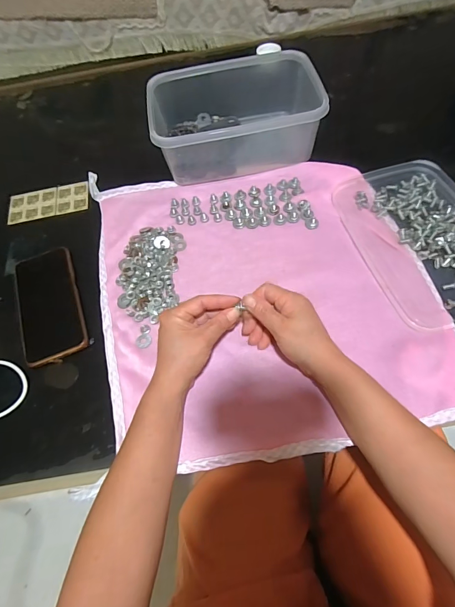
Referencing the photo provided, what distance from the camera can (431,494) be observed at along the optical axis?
28.0 centimetres

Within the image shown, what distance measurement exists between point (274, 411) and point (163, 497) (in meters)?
0.136

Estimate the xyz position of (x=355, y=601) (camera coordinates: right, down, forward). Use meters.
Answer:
(0.131, 0.303, 0.346)

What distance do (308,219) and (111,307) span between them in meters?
0.288

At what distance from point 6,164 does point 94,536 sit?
57.8 cm

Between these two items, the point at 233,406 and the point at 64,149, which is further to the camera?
the point at 64,149

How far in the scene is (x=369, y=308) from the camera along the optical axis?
40.8 centimetres

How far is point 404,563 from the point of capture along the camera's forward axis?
0.340m

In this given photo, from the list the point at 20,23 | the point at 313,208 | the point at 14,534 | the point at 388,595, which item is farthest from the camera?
the point at 20,23

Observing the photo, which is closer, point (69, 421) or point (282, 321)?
point (282, 321)

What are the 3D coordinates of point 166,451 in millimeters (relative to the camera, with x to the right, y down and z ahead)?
(-59, 142, 326)

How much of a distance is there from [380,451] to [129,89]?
72.2 centimetres

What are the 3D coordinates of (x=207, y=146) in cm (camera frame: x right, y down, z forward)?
(-3.2, -25.1, 54.5)

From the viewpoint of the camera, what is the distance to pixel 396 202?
1.521ft

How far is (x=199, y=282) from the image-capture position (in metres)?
0.446

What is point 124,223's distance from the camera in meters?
0.495

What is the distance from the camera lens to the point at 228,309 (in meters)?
0.373

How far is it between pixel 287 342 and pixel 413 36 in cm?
66.2

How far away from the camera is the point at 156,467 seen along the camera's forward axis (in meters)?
0.316

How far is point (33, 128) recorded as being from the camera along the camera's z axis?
2.014 feet

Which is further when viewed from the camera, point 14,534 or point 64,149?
point 14,534

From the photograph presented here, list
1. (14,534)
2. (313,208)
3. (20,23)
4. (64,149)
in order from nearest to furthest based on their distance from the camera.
(313,208)
(64,149)
(14,534)
(20,23)

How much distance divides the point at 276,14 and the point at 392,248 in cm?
94.4
